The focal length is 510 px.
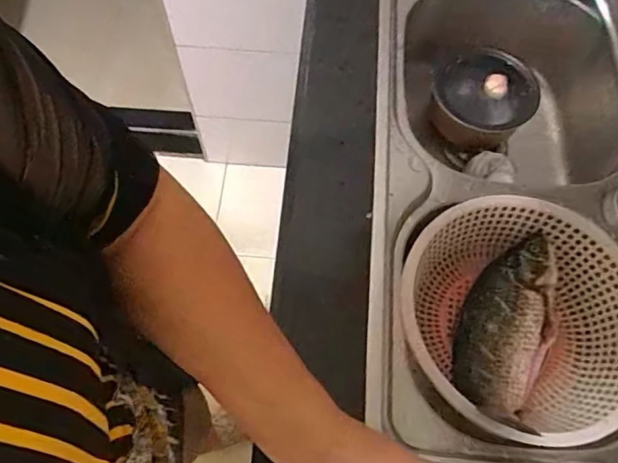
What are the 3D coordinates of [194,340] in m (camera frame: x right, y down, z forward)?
(-0.077, 0.073, 0.345)

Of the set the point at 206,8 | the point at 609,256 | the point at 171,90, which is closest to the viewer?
the point at 609,256

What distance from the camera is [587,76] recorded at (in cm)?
84.3

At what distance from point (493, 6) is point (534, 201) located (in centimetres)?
38.3

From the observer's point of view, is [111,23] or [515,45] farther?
[111,23]

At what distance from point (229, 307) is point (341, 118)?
1.477 ft

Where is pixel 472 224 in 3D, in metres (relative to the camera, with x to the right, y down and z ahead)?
(0.200, -0.009, 0.630)

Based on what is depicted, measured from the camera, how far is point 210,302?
0.35m

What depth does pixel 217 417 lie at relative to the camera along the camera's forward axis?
1.12 meters

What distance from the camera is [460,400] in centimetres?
52.4

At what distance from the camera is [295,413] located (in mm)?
358

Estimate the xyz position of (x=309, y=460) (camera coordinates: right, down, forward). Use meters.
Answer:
(0.000, 0.158, 0.355)

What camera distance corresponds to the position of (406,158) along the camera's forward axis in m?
0.62

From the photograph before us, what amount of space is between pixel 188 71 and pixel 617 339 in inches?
39.33

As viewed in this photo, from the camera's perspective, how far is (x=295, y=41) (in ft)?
3.33

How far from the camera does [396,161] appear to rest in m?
0.62

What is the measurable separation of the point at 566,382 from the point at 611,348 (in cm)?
6.5

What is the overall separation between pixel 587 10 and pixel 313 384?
2.304 ft

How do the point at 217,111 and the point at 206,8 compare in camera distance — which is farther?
the point at 217,111

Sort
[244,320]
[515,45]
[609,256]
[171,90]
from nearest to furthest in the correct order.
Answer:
1. [244,320]
2. [609,256]
3. [515,45]
4. [171,90]

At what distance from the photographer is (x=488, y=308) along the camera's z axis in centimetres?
60.9

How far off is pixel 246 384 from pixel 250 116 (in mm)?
988
